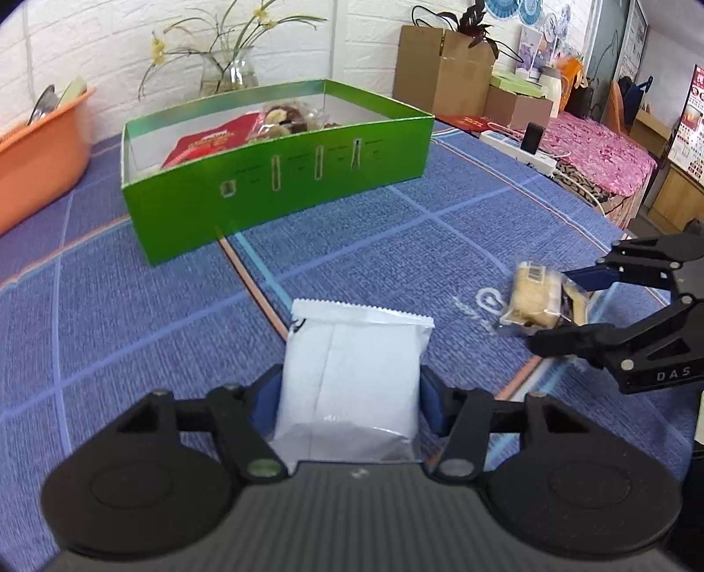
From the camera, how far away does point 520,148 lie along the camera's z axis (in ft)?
2.021

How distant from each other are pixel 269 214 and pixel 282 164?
0.043 m

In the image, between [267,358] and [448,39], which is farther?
[448,39]

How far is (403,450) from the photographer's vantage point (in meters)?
0.115

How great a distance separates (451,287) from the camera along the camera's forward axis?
0.220 m

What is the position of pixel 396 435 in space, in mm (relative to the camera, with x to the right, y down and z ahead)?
(12, 54, 116)

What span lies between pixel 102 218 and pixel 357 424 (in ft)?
1.039

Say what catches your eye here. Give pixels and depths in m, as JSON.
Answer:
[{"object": "open green box", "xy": [273, 189], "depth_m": 0.233}, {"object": "plain white packet", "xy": [352, 365], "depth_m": 0.136}, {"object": "cracker packet", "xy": [535, 295], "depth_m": 0.193}, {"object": "power strip", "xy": [515, 149], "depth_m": 0.612}]

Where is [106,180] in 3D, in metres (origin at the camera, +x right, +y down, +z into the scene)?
(-0.326, -0.143, 0.303)

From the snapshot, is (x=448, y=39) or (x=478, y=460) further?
(x=448, y=39)

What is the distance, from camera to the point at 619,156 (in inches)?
39.38

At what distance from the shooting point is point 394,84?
30.78 inches

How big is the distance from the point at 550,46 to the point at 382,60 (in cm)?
105.5

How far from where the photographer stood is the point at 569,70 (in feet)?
3.700

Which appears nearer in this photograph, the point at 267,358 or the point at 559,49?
the point at 267,358

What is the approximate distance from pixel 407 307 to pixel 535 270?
98mm

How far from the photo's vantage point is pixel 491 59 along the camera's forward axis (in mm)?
707

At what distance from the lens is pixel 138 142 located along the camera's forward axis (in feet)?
0.937
